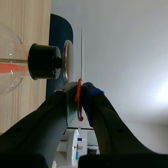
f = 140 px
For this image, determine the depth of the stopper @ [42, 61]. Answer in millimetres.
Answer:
~140 millimeters
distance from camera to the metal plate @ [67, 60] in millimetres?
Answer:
~152 millimeters
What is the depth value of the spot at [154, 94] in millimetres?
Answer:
~1638 millimeters
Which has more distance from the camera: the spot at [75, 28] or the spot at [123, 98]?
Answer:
the spot at [123, 98]
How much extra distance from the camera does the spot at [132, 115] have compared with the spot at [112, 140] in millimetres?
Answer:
~2154 millimeters
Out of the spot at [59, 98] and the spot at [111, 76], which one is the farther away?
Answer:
the spot at [111, 76]
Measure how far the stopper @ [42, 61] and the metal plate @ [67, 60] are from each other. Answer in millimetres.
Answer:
~27 millimeters
